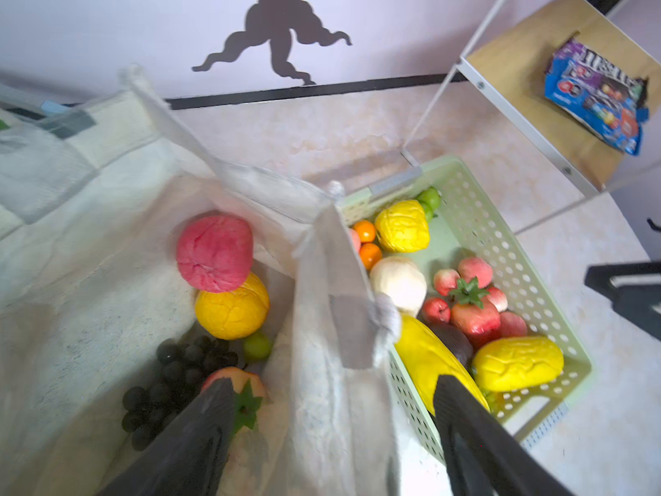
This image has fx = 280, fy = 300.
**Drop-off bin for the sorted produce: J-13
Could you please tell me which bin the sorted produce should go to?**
Bin J-13

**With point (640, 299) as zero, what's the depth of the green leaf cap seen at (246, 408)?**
About 0.105 meters further away.

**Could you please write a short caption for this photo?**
A robot gripper reaches over an open pale bag and a basket, both holding colorful toy-like fruit and vegetables.

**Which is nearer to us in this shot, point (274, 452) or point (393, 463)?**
It looks like point (393, 463) is nearer.

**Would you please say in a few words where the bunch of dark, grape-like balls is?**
Inside the whitish bag

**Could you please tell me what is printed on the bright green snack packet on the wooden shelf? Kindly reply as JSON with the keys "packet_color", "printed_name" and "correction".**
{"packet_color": "blue", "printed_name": "M&M's", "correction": "The snack packet on the shelf is blue, not bright green."}

